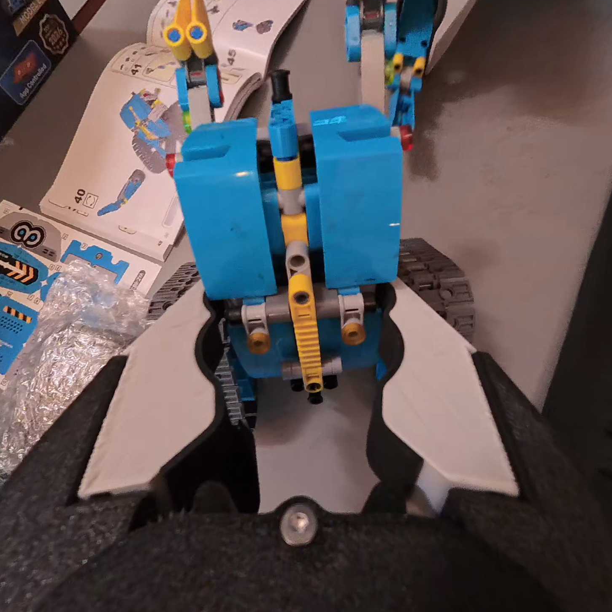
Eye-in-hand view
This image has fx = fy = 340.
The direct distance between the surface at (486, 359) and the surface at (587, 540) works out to 0.041 meters.
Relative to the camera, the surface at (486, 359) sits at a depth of 0.089 meters.
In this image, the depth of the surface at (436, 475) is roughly 0.063 meters.
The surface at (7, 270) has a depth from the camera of 0.276 meters.
